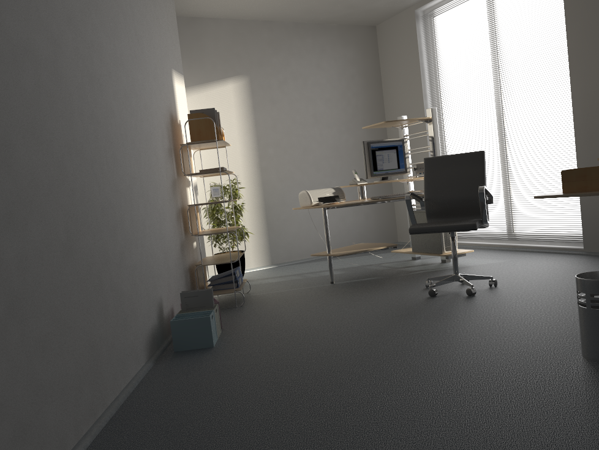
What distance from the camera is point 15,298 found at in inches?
69.8

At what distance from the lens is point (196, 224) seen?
175 inches

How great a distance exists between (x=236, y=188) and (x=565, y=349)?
447cm

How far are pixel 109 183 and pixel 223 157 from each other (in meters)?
3.60

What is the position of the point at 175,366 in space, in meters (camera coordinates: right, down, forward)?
(-0.69, 0.79, 3.04)

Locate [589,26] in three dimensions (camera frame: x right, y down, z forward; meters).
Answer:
(2.54, -1.74, 4.73)

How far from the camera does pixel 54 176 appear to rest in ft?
7.13

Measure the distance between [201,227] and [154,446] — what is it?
3.42m

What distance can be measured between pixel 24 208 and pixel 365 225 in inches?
225

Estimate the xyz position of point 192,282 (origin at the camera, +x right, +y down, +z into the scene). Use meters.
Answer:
(-0.91, 0.49, 4.61)

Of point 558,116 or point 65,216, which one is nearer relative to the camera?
point 65,216

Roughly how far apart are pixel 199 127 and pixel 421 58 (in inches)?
134

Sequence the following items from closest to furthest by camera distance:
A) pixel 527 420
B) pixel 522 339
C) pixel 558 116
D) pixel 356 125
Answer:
pixel 527 420, pixel 522 339, pixel 558 116, pixel 356 125

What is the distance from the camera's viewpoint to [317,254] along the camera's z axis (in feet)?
16.8

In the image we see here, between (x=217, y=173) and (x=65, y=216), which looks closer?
(x=65, y=216)

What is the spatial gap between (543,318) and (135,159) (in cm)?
261

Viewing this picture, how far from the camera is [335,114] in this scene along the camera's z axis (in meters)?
7.07

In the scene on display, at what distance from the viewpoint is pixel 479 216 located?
4.23 meters

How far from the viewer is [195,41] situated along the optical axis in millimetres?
6208

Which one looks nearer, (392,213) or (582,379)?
(582,379)

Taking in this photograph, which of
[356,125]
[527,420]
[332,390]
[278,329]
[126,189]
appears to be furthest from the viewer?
[356,125]

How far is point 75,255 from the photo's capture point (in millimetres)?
2282

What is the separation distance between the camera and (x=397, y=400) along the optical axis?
2228 millimetres
